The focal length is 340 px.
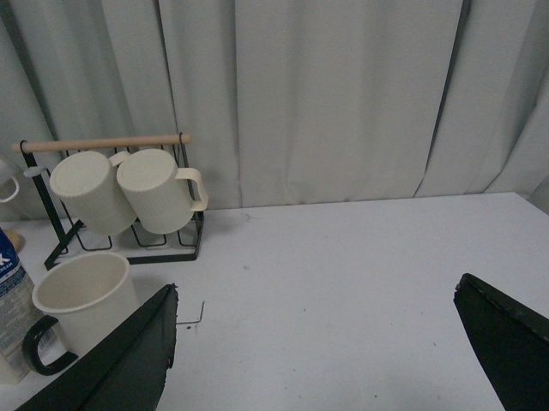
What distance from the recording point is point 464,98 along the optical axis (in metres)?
0.550

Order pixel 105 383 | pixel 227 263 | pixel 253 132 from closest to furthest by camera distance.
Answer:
pixel 105 383
pixel 227 263
pixel 253 132

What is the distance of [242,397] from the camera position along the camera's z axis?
338 millimetres

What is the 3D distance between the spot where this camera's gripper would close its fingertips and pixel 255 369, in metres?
0.304

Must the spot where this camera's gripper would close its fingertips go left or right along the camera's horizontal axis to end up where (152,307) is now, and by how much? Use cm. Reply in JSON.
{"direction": "left", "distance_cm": 3.9}

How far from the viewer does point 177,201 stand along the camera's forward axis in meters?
0.460

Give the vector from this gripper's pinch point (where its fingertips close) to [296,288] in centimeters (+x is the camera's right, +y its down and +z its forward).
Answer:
(2.2, 8.6, 37.0)

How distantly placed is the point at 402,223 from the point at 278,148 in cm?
25.6

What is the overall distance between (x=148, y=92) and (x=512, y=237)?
0.628 metres

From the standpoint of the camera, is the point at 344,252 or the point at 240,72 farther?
the point at 344,252

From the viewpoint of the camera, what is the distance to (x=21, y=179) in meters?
0.575

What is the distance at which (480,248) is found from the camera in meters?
0.542

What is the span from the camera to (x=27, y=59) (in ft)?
1.592

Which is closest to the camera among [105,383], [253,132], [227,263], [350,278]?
[105,383]

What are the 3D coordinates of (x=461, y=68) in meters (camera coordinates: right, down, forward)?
(0.287, -0.219, 0.522)

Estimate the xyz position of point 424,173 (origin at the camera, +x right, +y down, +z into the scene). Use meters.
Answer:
(0.281, -0.068, 0.641)

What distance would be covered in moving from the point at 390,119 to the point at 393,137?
3.4cm

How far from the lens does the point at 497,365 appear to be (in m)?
0.083

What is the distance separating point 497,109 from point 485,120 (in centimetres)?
2.3

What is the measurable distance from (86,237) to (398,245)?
515mm

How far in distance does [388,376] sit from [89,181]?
1.354ft

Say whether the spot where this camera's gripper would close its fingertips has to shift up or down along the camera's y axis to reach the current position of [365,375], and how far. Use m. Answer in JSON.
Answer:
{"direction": "down", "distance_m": 0.152}

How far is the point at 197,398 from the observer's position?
0.338 metres

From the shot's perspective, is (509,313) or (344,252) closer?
(509,313)

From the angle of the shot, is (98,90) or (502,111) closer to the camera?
(98,90)

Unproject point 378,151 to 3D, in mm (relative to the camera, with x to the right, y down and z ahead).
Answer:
(183, -102, 602)

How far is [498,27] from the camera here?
488 mm
